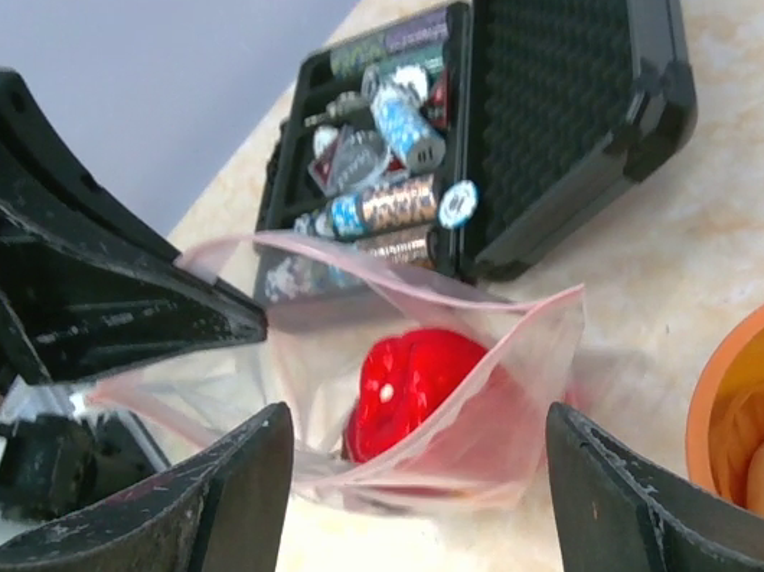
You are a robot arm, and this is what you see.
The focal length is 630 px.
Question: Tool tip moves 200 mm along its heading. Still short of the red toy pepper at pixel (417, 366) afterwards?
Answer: no

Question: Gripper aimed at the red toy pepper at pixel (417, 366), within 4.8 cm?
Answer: no

